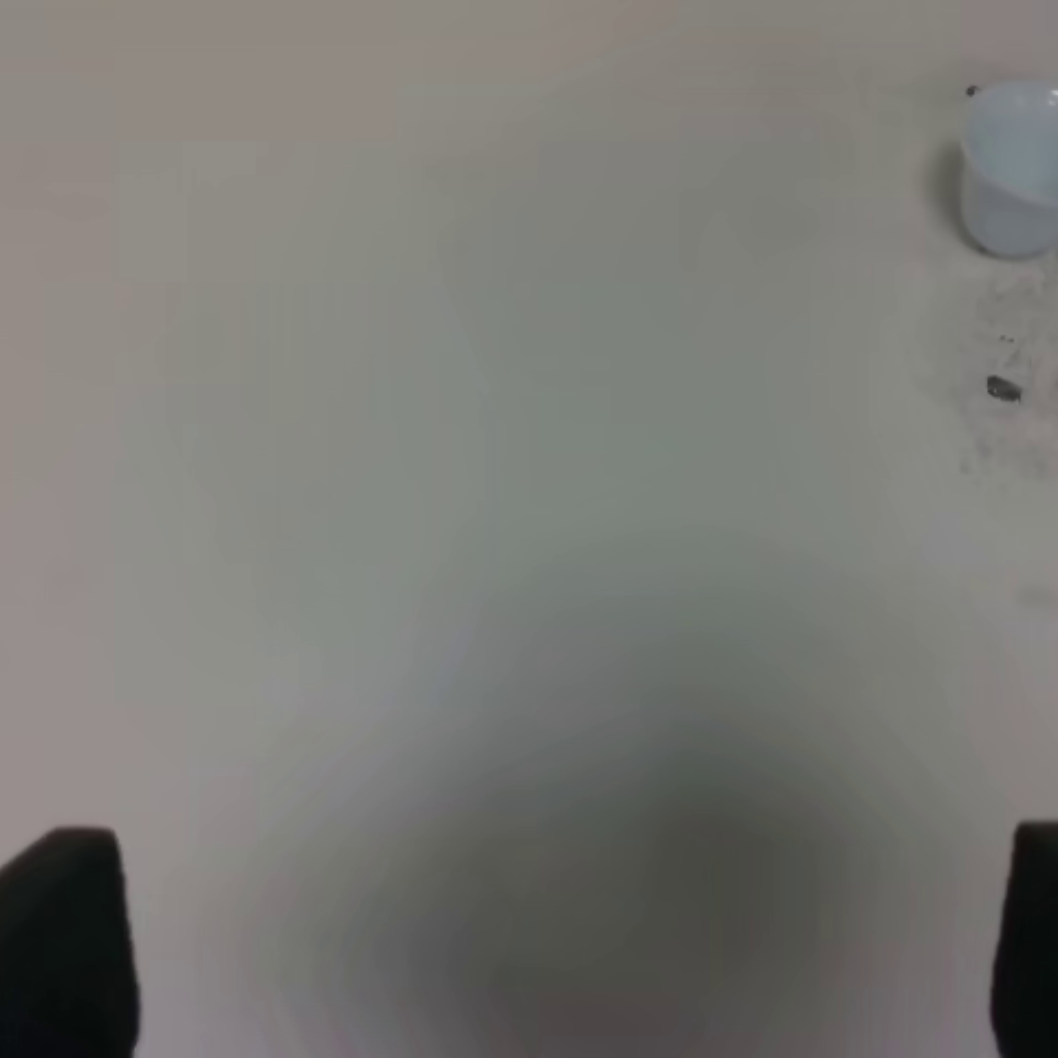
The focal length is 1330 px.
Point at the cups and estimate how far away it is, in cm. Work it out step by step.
Position in the image: (1034, 166)
Opposite edges: (1044, 84), (1044, 250)
Span in the image = 250 − 84 = 166 px
Physical span ≈ 5.4 cm
Distance = focal length × physical span / span in the image = 1330 × 5.4 / 166 = 43.3 cm
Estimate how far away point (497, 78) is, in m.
0.507
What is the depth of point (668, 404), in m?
0.430
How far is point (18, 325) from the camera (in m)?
0.430
